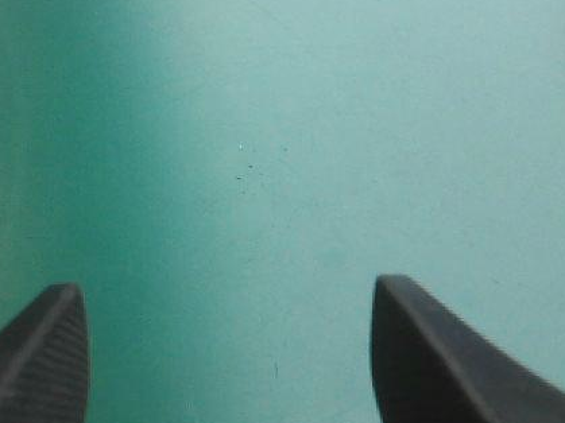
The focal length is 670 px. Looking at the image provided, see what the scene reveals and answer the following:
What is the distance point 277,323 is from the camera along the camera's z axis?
41.6 cm

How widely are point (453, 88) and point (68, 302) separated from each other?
17.76 inches

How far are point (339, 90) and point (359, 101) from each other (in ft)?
0.060

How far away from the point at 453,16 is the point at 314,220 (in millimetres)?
226

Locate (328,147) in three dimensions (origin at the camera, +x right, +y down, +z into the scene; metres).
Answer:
(0.033, -0.047, 0.485)

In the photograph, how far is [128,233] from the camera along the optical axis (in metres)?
0.449

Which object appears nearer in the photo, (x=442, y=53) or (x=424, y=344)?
(x=424, y=344)

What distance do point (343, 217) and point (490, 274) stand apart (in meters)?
0.096

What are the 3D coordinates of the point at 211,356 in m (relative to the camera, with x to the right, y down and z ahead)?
(-0.043, 0.086, 0.406)

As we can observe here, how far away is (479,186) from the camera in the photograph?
466mm

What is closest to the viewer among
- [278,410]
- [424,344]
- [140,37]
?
[424,344]

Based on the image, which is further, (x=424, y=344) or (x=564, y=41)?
(x=564, y=41)

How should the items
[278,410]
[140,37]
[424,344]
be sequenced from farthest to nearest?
[140,37] > [278,410] > [424,344]

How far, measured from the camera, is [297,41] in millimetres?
541

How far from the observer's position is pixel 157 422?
387 mm

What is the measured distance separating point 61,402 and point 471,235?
1.234 feet

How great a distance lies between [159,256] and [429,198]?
0.185m

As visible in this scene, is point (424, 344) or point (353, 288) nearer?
point (424, 344)

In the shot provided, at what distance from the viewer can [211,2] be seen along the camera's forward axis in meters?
0.568

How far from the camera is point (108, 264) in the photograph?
0.437 metres

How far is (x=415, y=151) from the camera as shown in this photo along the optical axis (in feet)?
1.580

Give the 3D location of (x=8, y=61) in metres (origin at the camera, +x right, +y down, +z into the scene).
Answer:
(-0.229, -0.126, 0.534)

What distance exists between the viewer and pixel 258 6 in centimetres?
56.3
